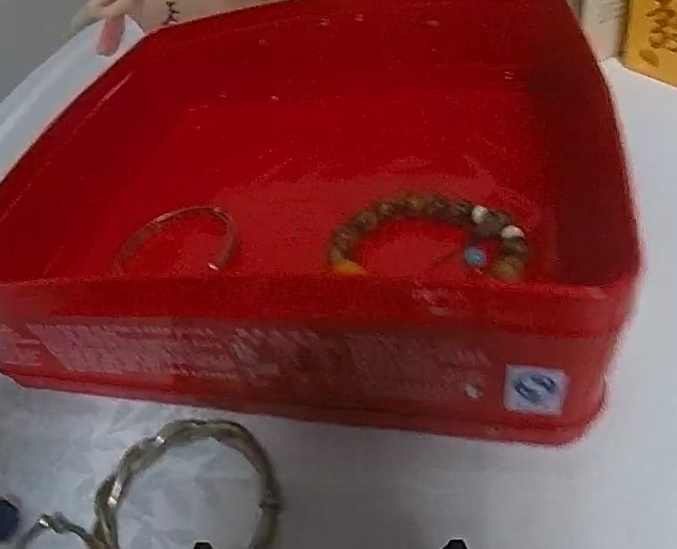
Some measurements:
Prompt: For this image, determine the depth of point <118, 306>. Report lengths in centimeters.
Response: Somewhere near 14.9 cm.

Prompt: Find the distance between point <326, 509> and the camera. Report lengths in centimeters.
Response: 15.2 cm, roughly.

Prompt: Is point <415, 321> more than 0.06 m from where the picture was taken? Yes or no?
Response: yes

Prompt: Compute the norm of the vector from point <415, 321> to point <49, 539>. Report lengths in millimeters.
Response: Looks like 153 mm.

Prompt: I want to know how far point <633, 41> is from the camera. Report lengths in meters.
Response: 0.306 m.

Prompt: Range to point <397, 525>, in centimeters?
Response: About 14.4 cm from the camera.

